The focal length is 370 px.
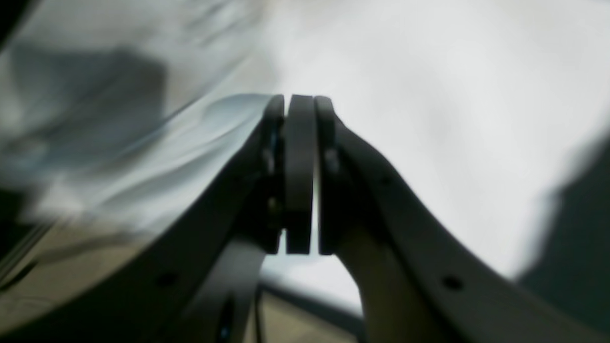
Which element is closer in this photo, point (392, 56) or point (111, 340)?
point (111, 340)

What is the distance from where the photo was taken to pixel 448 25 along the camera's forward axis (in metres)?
0.169

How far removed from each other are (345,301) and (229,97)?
5.51 inches

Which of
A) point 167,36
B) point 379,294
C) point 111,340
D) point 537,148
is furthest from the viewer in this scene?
point 537,148

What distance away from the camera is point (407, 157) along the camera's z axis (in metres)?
0.193

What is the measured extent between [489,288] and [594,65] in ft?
0.665

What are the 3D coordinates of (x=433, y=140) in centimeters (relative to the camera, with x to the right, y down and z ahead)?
(6.8, -1.7, 19.2)

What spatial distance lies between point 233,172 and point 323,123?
0.029 metres

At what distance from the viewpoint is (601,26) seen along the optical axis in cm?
18.5

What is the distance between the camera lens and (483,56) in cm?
17.9

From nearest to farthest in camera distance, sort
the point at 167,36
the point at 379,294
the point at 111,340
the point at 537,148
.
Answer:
the point at 111,340 < the point at 379,294 < the point at 167,36 < the point at 537,148

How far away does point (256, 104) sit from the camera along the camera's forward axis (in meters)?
0.159

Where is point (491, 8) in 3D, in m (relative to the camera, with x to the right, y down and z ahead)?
(0.089, -0.078, 0.170)

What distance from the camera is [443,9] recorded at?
0.544 feet

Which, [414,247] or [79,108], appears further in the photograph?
[79,108]

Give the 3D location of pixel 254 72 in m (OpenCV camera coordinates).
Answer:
(-0.022, -0.043, 0.156)

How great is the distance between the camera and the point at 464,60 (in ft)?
0.584

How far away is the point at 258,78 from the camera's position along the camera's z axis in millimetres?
158

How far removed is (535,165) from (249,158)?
0.631 ft

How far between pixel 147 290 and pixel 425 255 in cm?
4.5

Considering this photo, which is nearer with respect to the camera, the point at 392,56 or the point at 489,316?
the point at 489,316

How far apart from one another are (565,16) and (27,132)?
10.03 inches

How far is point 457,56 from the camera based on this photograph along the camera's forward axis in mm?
176
